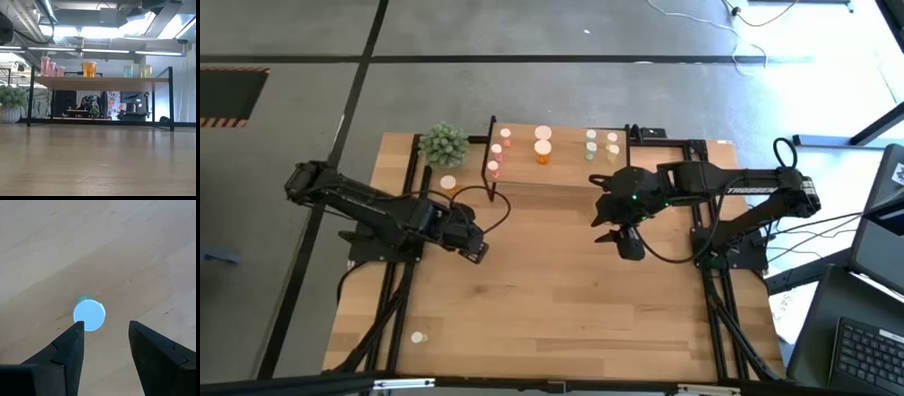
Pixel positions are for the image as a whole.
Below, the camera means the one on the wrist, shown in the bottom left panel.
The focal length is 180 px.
- Looking at this frame, how far are the fingertips from the pale-capped bottle seen at x=89, y=314? [cm] No need to be exact. Tell me briefly.
- Close to 4 centimetres.
